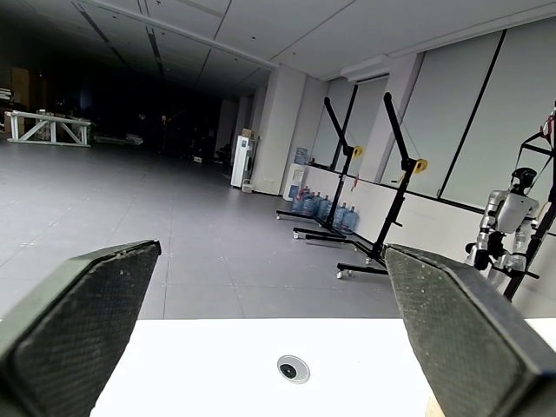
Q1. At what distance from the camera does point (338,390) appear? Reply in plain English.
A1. From the lens, point (338,390) is about 43.0 cm away.

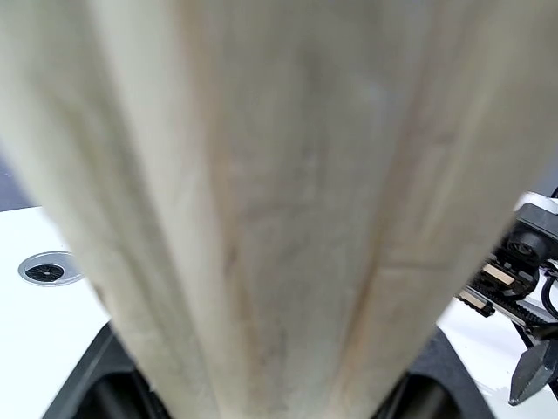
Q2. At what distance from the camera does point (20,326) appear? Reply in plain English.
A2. From the lens, point (20,326) is about 21.1 cm away.

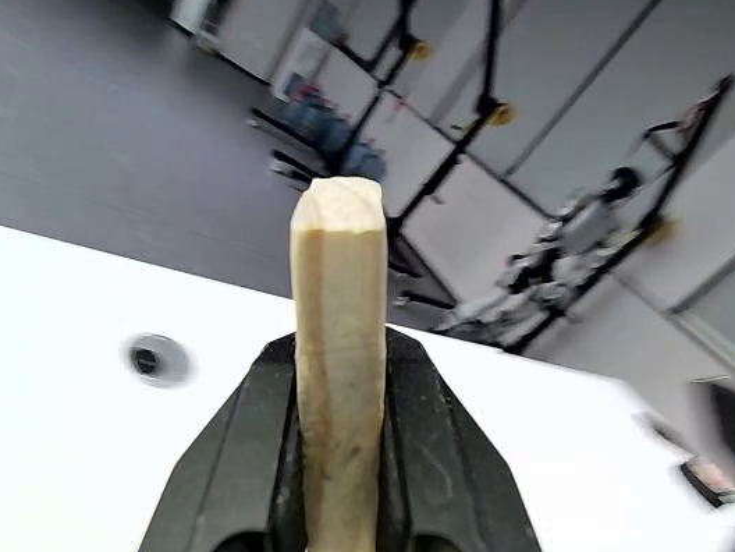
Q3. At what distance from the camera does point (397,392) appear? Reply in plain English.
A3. From the lens, point (397,392) is about 7.0 cm away.

